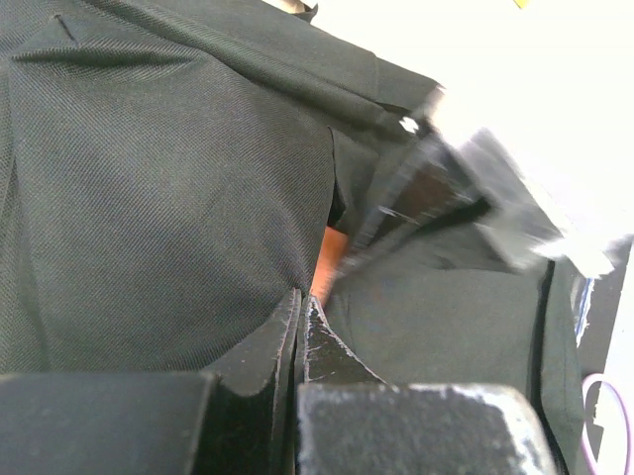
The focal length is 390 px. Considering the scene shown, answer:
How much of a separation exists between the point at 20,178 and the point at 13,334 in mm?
64

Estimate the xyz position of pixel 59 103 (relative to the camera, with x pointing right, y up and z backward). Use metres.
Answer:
(-0.111, 0.058, -0.161)

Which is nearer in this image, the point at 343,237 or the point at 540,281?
the point at 343,237

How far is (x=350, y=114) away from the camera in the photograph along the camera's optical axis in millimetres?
243

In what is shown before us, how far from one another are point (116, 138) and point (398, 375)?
21.4 centimetres

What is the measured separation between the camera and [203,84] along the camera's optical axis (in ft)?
0.632

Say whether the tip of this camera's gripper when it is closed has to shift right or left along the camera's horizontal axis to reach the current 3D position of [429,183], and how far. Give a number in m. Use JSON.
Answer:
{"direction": "right", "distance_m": 0.046}

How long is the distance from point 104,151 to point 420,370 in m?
0.229

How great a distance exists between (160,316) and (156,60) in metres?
0.122

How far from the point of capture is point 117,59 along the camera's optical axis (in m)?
0.178

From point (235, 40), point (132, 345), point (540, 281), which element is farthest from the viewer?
point (540, 281)

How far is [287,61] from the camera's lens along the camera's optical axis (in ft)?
0.738

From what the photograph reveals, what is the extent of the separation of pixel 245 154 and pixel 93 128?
0.065 m

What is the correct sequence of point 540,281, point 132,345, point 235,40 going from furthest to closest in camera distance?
point 540,281
point 235,40
point 132,345

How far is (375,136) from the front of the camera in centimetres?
25.4

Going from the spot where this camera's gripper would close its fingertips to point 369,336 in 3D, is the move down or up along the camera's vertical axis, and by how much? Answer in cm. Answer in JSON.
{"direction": "down", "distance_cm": 3.9}

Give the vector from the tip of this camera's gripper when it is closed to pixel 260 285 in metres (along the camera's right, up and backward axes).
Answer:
(-0.022, 0.003, -0.033)

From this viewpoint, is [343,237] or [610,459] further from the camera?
[610,459]

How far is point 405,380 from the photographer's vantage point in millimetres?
258

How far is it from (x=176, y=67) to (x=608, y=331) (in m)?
0.460

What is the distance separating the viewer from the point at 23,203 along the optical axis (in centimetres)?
15.7

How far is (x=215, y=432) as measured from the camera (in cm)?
4.4

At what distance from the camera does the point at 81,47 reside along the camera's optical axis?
0.169 m

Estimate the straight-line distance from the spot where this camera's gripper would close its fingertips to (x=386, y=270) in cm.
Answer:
5.6

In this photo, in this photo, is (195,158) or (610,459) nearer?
(195,158)

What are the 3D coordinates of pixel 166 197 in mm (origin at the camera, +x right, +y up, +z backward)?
(-67, 19, -165)

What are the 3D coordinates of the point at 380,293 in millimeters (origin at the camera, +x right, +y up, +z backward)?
(39, -35, -260)
